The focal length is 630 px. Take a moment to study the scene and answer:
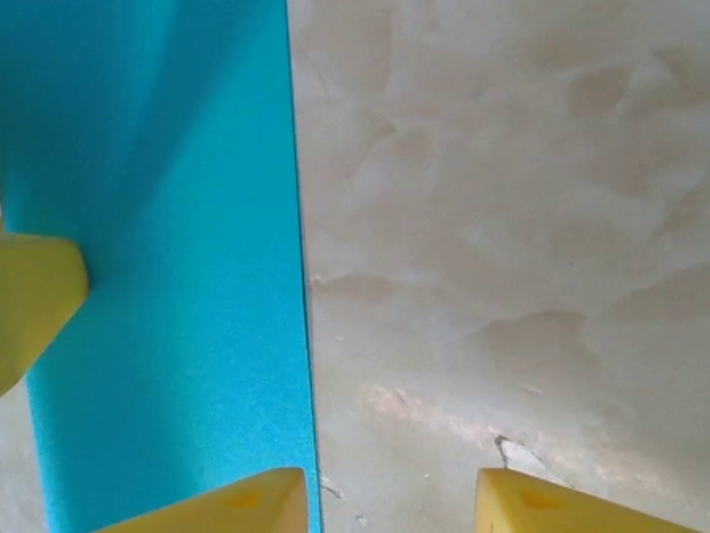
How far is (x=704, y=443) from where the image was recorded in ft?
0.318

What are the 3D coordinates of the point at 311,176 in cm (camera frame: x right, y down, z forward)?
(-0.9, -1.9, 13.1)

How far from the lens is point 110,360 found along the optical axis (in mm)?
178

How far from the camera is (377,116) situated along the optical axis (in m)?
0.120

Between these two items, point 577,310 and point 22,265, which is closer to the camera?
point 577,310

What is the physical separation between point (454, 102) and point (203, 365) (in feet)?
0.300

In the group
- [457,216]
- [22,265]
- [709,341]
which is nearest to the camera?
[709,341]

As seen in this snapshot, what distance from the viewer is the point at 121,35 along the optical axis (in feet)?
0.504

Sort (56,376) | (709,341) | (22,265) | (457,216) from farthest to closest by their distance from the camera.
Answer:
(56,376), (22,265), (457,216), (709,341)

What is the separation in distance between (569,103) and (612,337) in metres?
0.039

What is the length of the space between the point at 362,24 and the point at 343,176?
29 mm

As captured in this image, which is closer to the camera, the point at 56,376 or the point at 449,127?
the point at 449,127

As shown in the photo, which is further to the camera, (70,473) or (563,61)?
(70,473)

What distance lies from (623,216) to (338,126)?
57 mm

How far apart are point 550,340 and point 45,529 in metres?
0.198

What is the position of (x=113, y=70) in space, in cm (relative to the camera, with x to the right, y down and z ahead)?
(-6.0, -4.9, 15.7)

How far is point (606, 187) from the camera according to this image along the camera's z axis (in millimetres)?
99

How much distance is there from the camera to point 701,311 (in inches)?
3.69

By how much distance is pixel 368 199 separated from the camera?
0.124 meters

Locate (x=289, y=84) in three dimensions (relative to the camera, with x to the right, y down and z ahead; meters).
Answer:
(-0.014, -0.038, 0.130)

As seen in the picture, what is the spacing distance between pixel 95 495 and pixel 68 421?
0.024 meters

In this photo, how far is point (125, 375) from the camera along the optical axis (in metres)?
0.176

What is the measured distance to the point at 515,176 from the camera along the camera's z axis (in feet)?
0.350
